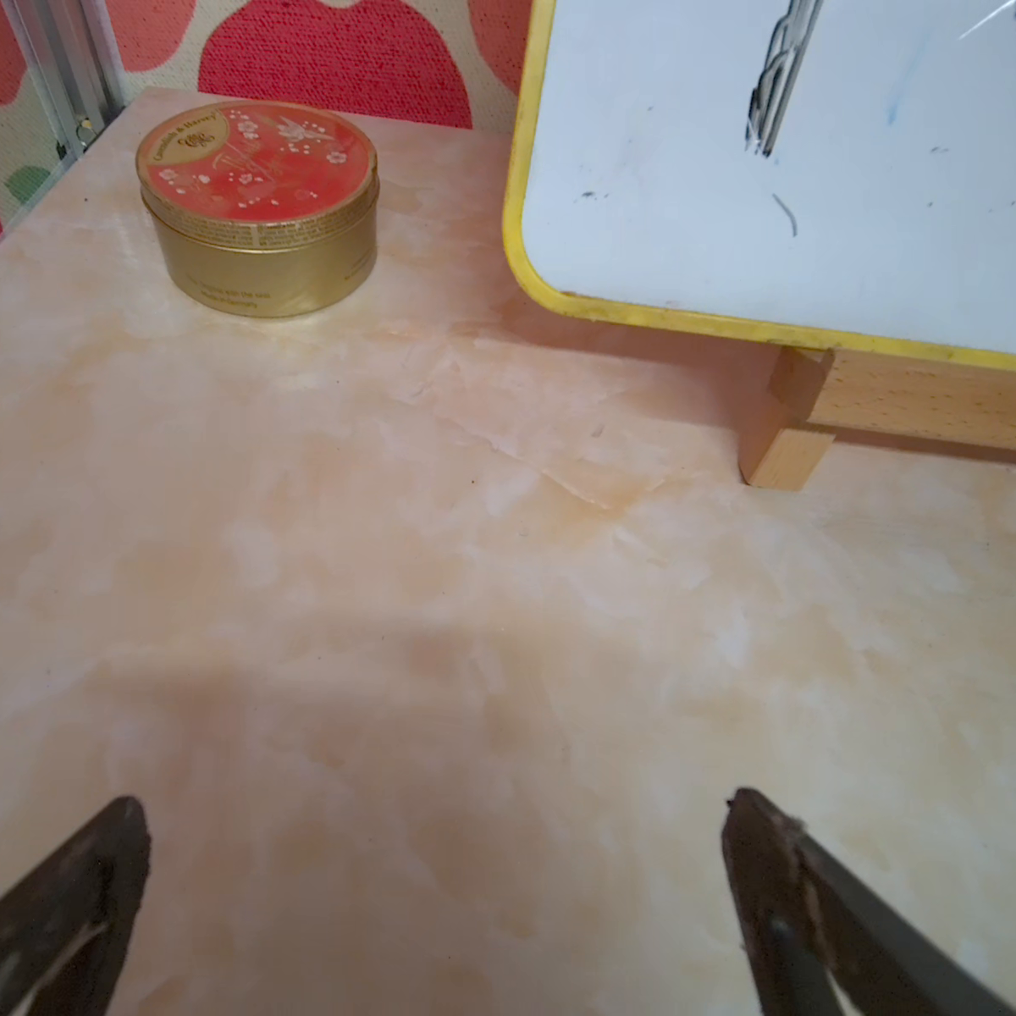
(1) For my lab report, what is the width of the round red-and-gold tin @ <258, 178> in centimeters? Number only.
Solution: 8.8
